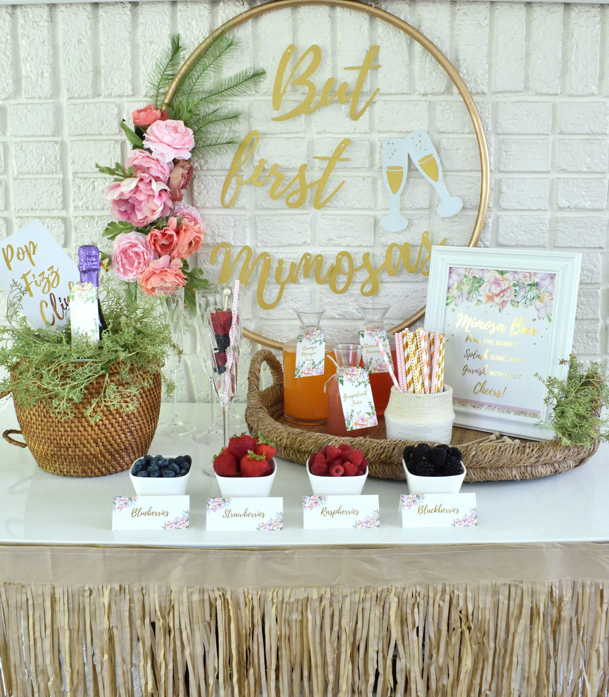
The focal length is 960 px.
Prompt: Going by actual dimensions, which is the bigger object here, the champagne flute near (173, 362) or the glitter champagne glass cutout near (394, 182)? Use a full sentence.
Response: In actual size, the bigger of the glitter champagne glass cutout near (394, 182) and the champagne flute near (173, 362) is the champagne flute.

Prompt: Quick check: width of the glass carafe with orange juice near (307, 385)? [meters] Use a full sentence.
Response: Side to side, the width of the glass carafe with orange juice near (307, 385) is about 0.07 meters.

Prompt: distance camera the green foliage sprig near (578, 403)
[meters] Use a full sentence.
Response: The green foliage sprig near (578, 403) has a depth from the camera of 1.39 meters.

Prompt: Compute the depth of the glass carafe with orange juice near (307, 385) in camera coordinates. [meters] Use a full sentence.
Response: From the viewpoint of this photo, the glass carafe with orange juice near (307, 385) is 1.54 meters away.

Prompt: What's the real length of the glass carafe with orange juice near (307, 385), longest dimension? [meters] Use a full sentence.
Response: In the real world, the longest dimension of the glass carafe with orange juice near (307, 385) is about 0.18 meters.

